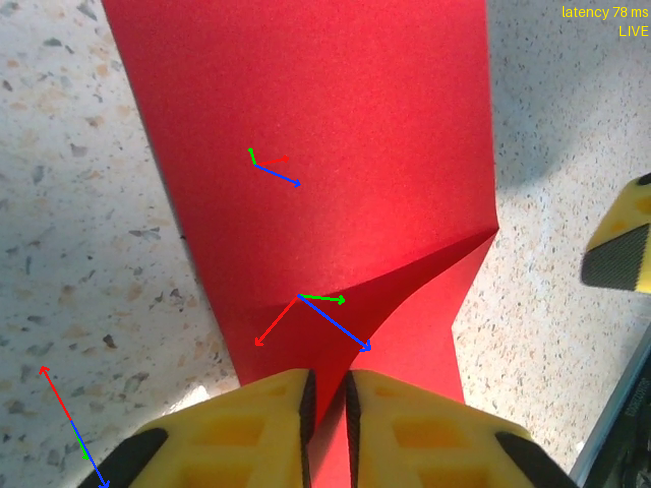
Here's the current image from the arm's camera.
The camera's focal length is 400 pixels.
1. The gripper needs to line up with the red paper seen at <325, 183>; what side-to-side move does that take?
left: 0.2 centimetres
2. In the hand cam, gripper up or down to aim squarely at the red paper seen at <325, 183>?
up
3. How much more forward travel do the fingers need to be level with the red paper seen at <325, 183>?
5.1 centimetres
